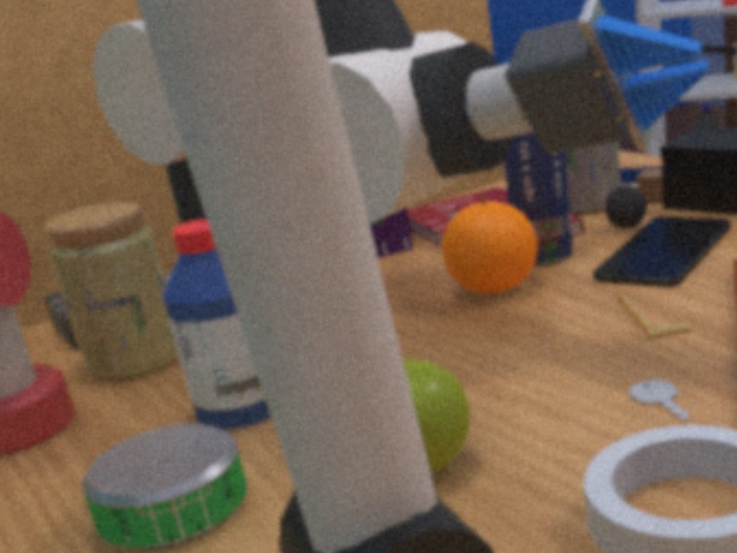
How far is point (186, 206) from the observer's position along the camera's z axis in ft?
2.703

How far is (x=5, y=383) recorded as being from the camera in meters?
0.675

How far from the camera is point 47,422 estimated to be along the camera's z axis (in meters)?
0.679

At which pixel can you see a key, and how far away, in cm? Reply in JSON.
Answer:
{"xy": [659, 396], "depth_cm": 58.5}

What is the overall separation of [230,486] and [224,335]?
0.392 ft

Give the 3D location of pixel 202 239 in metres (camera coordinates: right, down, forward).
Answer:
(-0.102, -0.022, 0.627)

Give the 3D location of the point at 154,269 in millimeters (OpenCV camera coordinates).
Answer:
(-158, -4, 754)

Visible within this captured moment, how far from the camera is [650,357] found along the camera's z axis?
0.646 meters

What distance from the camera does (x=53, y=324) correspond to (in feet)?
2.954

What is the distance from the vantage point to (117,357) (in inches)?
29.46

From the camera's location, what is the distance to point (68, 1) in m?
1.111

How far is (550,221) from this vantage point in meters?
0.832
